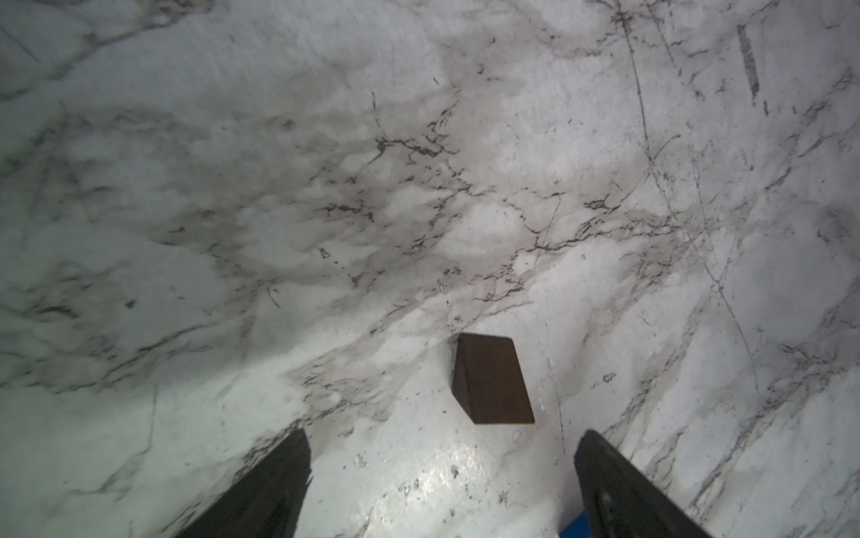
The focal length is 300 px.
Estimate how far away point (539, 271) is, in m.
0.155
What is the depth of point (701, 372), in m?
0.197
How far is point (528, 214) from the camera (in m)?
0.151
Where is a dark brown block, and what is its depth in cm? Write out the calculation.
Location: (488, 389)
Edge pixels: (492, 336), (493, 423)
Size in pixels = √((493 − 492)² + (423 − 336)²) = 87 px
Physical size ≈ 3.7 cm
Distance from the camera = focal length × physical size ÷ size in pixels = 300 × 3.7 ÷ 87 = 12.8 cm
